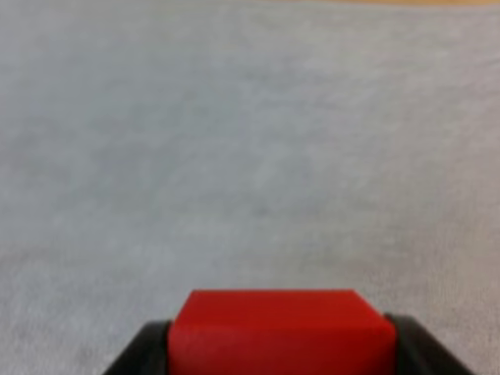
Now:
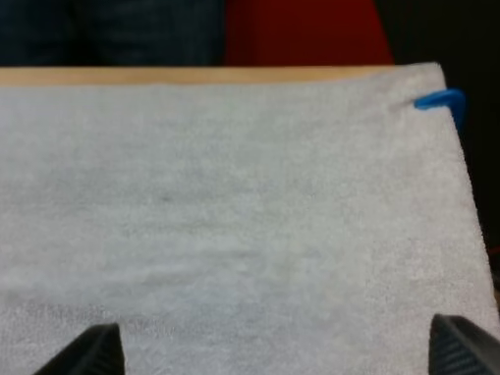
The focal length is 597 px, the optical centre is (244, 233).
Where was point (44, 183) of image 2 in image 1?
[102, 168]
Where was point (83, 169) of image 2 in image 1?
[152, 148]
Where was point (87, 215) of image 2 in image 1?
[163, 230]
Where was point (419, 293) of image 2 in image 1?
out of view
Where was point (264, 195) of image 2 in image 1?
[395, 218]
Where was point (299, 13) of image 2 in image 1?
out of view
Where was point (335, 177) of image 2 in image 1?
[491, 193]
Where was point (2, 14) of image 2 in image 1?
out of view
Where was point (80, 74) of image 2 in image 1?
out of view
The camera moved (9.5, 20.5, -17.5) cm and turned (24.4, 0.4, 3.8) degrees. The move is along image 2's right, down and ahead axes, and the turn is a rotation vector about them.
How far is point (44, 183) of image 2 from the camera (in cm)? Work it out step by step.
Same point in image 1: (102, 168)
Lens distortion: small
Without the rotation = (102, 168) rotated by (-24.4, -0.4, -3.8) degrees = (95, 440)
Shift in y = 440 - 183 = 257 px
Pixels from centre = 440 - 233 = 207 px
Depth = (focal length · move down - pixels from centre · move ahead) / shift = (597 · 20.5 - 207 · (-17.5)) / 257 = (12238.5 - (-3622.5)) / 257 = 15861 / 257 = 61.7 cm
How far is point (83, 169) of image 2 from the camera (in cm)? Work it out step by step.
Same point in image 1: (152, 148)
Lens distortion: small
Without the rotation = (152, 148) rotated by (-24.4, -0.4, -3.8) degrees = (148, 414)
Shift in y = 414 - 169 = 245 px
Pixels from centre = 414 - 233 = 181 px
Depth = (focal length · move down - pixels from centre · move ahead) / shift = (597 · 20.5 - 181 · (-17.5)) / 245 = (12238.5 - (-3167.5)) / 245 = 15406 / 245 = 62.9 cm
